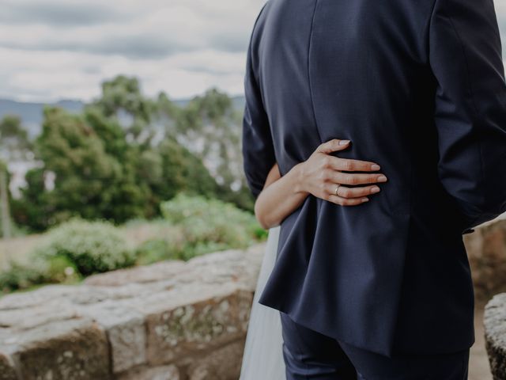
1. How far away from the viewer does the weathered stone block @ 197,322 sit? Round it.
113 inches or so.
